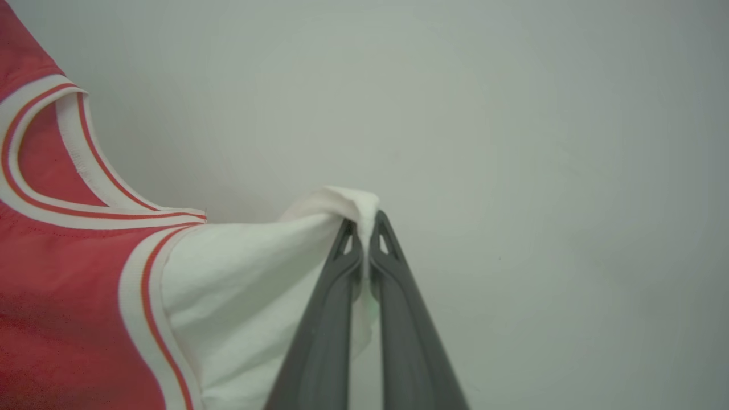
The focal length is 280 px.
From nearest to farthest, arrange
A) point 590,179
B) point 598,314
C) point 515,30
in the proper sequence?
point 515,30 → point 590,179 → point 598,314

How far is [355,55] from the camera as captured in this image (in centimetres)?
34.3

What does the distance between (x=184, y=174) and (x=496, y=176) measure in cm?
44.2

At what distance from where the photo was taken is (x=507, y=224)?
392mm

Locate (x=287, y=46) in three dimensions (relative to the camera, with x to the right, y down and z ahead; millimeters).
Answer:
(-94, -192, 343)

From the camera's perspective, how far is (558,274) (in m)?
0.41

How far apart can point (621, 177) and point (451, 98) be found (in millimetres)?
251

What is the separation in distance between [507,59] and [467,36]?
0.06m

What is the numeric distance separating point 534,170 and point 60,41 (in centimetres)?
68.3

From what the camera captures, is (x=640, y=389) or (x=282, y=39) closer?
(x=282, y=39)

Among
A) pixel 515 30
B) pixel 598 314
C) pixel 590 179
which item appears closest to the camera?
pixel 515 30

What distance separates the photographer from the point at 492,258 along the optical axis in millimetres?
405

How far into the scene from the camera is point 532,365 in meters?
0.45

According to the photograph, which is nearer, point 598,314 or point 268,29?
point 268,29

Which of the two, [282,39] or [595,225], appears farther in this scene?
[595,225]

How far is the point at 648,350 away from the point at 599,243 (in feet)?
0.75

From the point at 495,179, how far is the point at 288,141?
0.938 ft

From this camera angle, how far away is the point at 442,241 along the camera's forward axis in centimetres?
40.2

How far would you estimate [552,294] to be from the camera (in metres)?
0.41

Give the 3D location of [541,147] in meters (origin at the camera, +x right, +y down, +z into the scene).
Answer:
(0.232, -0.071, 0.358)

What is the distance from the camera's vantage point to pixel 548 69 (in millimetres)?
322

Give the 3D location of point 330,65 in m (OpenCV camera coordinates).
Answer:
(-0.040, -0.170, 0.347)

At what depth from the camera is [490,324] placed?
43.7cm
